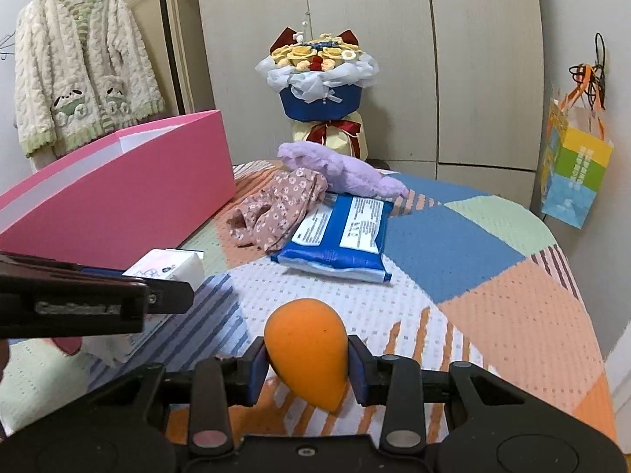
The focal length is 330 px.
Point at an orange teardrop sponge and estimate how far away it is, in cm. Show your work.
Position in the image: (304, 333)
Endpoints: (305, 298), (305, 399)
Apparent size = 399 - 298 = 101 px
Real size ≈ 4.2 cm
Distance from the camera = focal length * real size / apparent size = 330 * 4.2 / 101 = 13.7 cm
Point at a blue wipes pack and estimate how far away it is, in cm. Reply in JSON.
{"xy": [339, 240], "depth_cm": 24.4}
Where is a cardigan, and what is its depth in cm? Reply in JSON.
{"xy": [85, 76], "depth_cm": 74.7}
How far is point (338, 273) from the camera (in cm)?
23.2
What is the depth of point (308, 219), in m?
0.265
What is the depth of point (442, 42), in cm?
69.2
